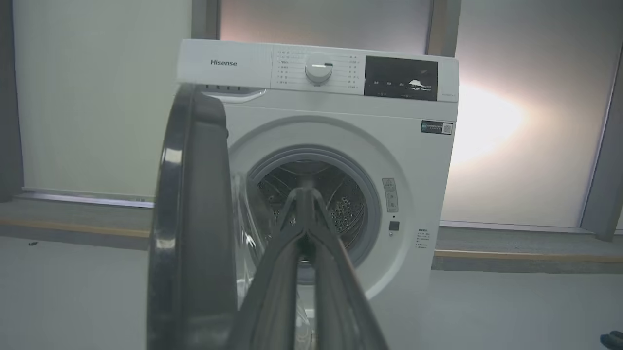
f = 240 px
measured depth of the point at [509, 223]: 142.2 cm.
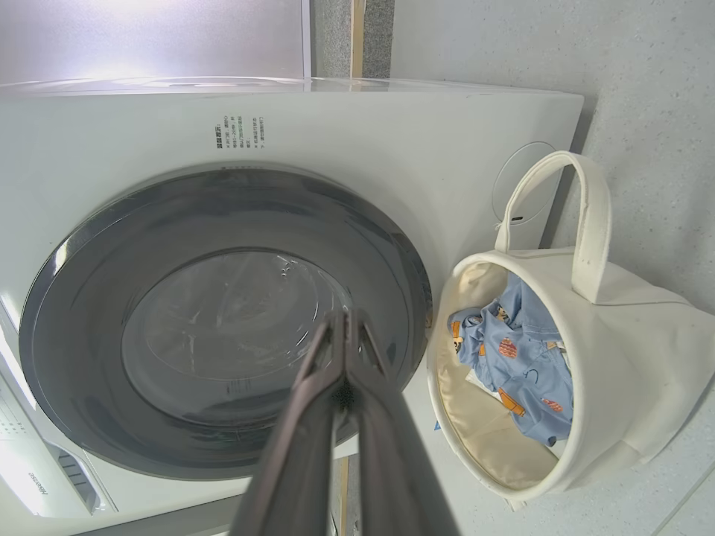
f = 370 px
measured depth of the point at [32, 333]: 34.3 cm.
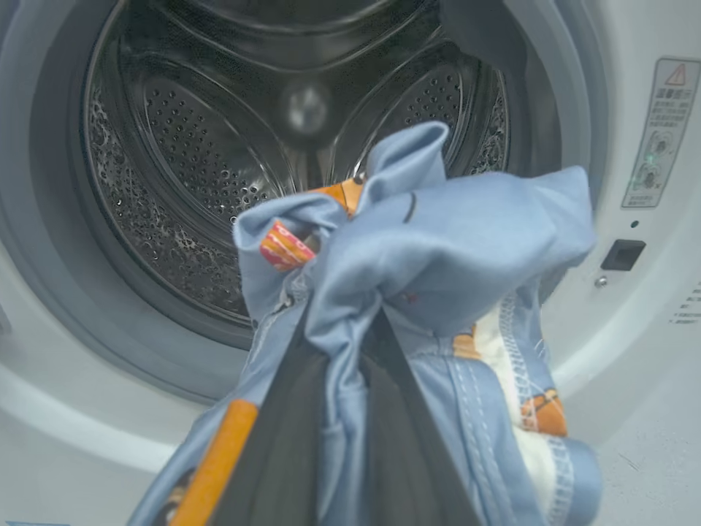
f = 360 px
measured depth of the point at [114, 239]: 25.0 cm.
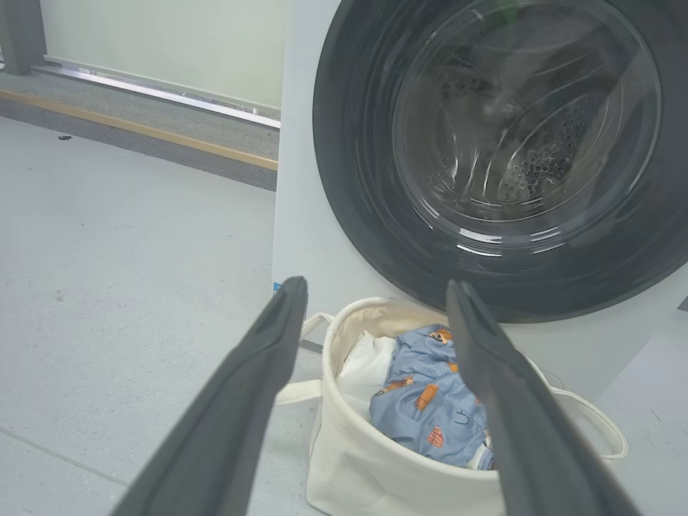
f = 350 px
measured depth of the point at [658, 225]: 34.1 cm.
